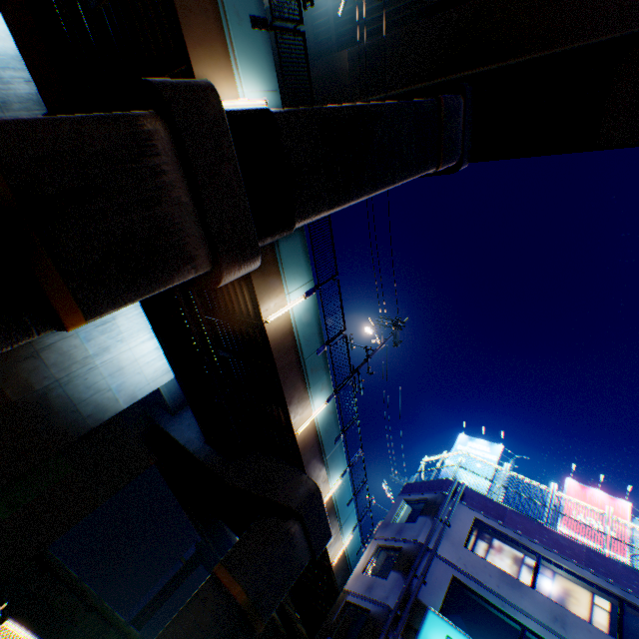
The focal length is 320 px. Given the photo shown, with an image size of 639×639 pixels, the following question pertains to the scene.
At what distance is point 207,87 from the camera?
666 cm

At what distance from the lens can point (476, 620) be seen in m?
13.1

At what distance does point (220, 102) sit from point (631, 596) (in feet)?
71.6

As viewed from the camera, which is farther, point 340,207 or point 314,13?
point 314,13

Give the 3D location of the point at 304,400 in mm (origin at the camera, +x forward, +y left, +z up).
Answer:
(12586, 610, -3205)

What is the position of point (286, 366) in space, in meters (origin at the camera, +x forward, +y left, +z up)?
(11.38, 1.19, -1.69)

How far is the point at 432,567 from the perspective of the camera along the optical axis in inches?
564

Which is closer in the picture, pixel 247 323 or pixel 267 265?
pixel 267 265

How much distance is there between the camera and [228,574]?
1128cm

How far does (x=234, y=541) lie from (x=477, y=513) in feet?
66.4

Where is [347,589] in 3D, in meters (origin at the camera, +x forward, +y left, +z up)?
(16.00, -1.42, -13.52)

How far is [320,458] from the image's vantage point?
14430mm

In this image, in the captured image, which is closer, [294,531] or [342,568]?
[294,531]

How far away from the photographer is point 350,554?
19156 mm

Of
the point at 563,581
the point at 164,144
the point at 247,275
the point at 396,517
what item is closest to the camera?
the point at 164,144

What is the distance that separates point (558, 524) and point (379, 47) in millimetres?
26180

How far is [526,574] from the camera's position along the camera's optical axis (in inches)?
554

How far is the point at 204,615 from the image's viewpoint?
1047cm

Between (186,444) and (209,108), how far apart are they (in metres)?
15.0

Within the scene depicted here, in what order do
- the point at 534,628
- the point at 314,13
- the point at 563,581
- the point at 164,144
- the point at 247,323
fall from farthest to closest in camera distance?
the point at 314,13
the point at 563,581
the point at 534,628
the point at 247,323
the point at 164,144

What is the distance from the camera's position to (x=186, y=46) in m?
6.87

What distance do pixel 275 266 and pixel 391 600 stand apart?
14.7 meters

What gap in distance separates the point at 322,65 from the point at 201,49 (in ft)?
54.6
